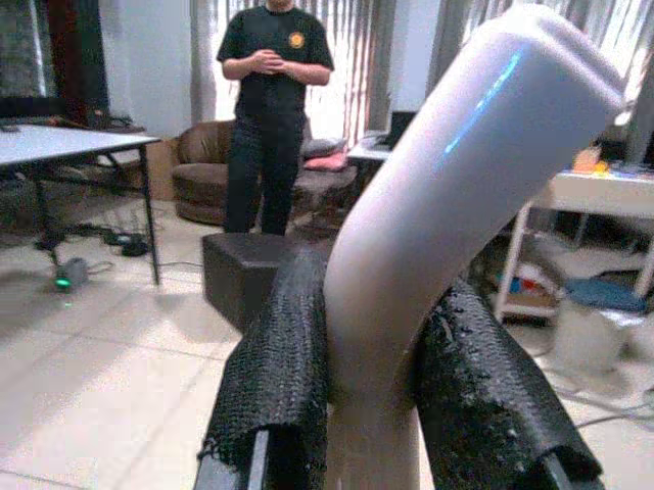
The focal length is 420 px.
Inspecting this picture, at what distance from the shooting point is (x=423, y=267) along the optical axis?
0.065 metres

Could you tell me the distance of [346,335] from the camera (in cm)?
7.2

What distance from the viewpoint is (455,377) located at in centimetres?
6.2

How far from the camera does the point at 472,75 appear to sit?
0.064 metres

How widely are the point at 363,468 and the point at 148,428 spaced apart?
1.118 m

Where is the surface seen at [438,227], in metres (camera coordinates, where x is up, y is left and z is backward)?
(0.002, -0.017, -0.064)

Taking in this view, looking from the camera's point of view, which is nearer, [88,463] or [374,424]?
[374,424]

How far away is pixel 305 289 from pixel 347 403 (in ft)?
0.076

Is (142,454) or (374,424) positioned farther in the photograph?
(142,454)

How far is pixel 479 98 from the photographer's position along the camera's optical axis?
0.062 metres

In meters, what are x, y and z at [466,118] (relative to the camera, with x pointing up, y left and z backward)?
(0.019, -0.021, -0.063)

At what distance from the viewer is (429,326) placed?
0.072m

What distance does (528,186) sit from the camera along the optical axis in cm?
6.5

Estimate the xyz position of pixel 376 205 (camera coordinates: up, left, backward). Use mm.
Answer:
(6, -8, -68)

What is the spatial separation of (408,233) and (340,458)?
0.172ft

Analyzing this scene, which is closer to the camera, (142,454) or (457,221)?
(457,221)

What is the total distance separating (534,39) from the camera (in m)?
0.061

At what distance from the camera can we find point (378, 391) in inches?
2.97
